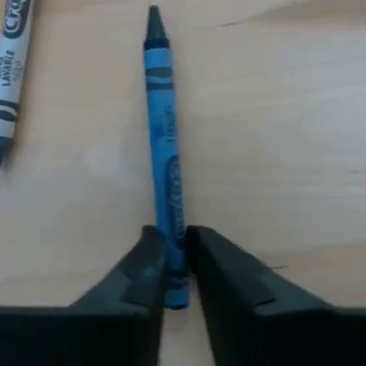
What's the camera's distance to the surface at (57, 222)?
About 3.9 inches.
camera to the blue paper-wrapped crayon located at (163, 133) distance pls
About 3.4 inches.
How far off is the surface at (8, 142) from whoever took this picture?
About 3.7 inches.
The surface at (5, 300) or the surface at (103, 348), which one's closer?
The surface at (103, 348).
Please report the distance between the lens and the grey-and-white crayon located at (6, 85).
About 3.5 inches.
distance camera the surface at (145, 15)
About 3.5 inches.
